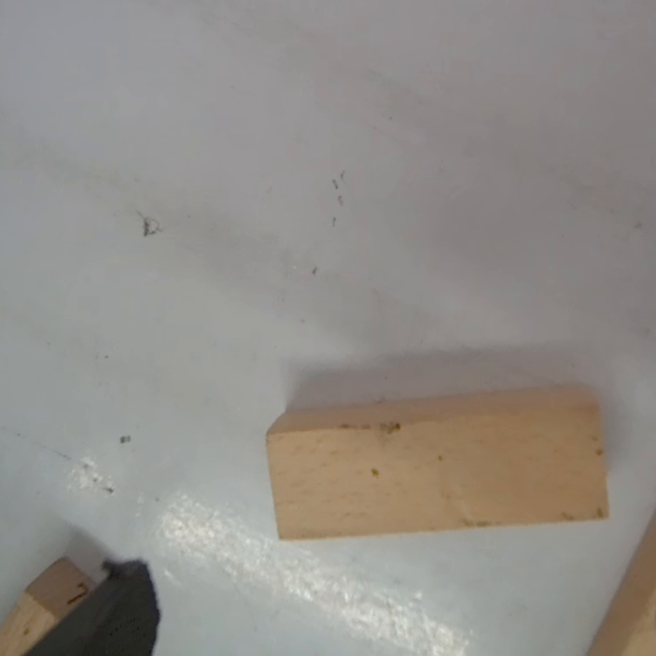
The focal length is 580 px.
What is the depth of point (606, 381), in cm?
13.8
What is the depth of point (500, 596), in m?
0.15
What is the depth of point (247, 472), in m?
0.15
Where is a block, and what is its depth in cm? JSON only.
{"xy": [467, 460], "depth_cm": 12.9}
